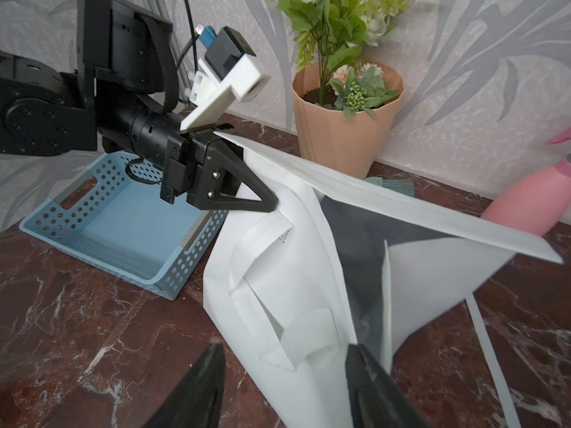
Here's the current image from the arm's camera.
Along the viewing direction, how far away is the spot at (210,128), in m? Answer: Relative to the camera, the spot at (210,128) sits at a depth of 0.238 m.
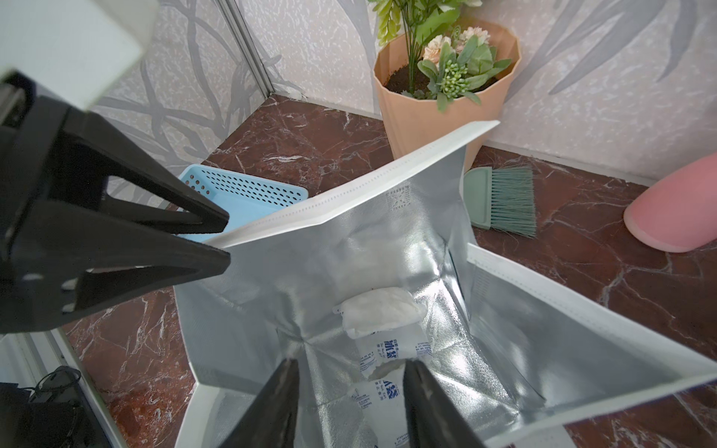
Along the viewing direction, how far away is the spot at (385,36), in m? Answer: Relative to the camera, the spot at (385,36) sits at a depth of 0.413 m.
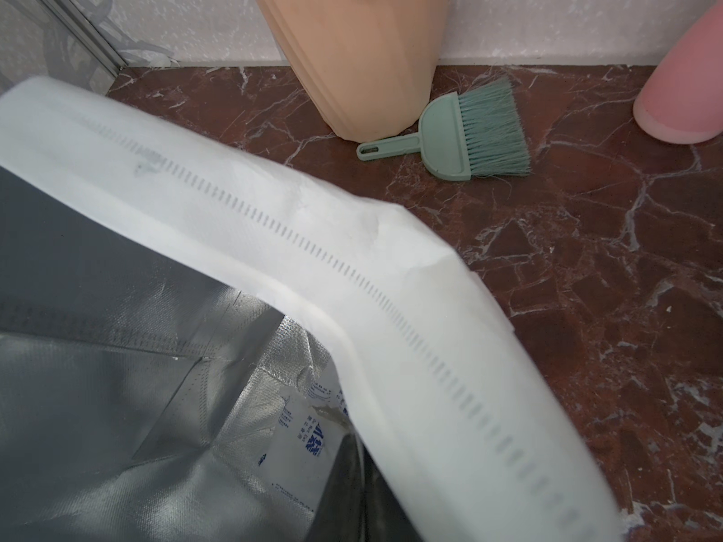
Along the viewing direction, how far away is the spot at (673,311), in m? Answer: Relative to the camera, the spot at (673,311) sits at a depth of 0.268 m.
